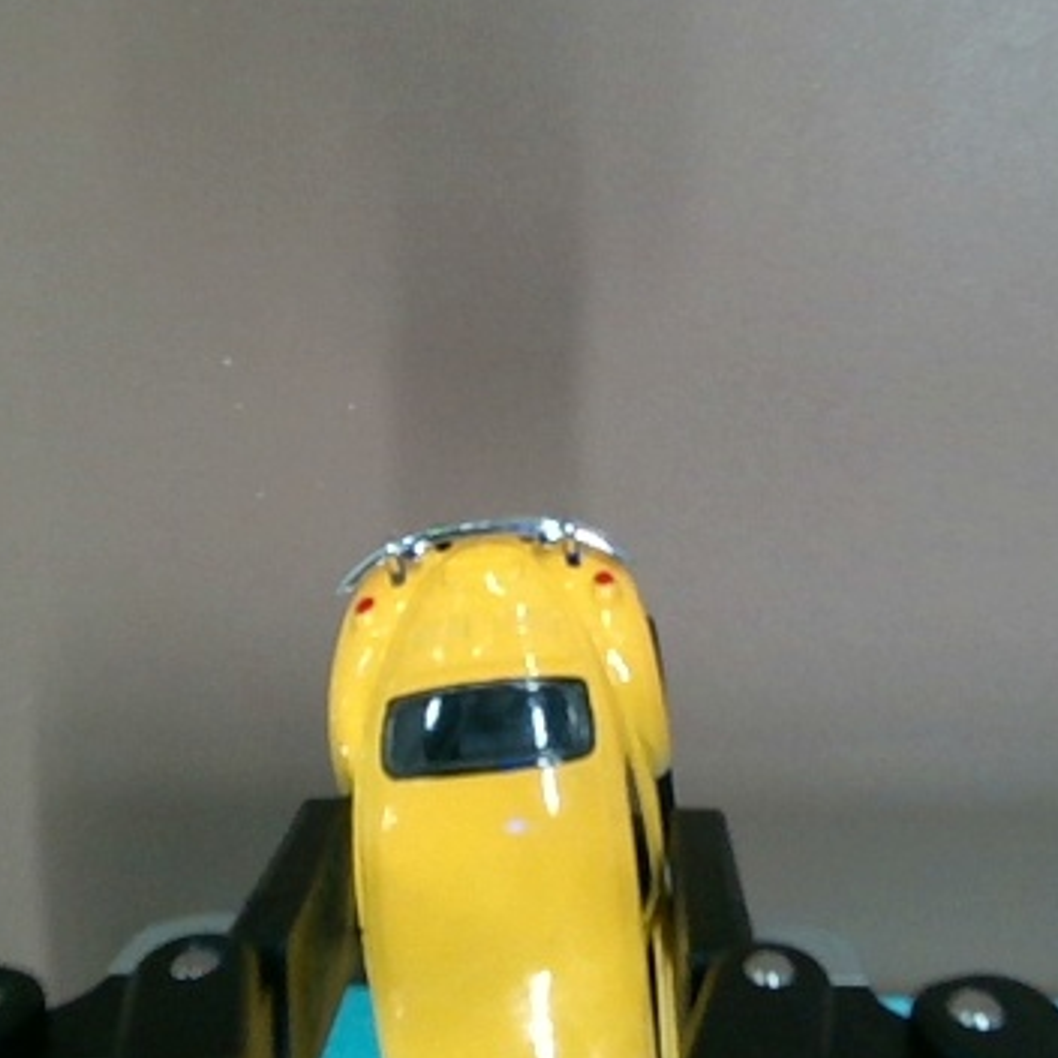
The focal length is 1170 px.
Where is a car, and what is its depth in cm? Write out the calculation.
Location: (500, 707)
Edges: (352, 858), (664, 832)
Size in the image = √((664 − 352)² + (858 − 832)²) = 313 px
True size ≈ 3.8 cm
Distance = focal length × true size ÷ size in the image = 1170 × 3.8 ÷ 313 = 14.2 cm
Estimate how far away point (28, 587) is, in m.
0.327
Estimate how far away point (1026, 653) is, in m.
0.303
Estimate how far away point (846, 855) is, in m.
0.311
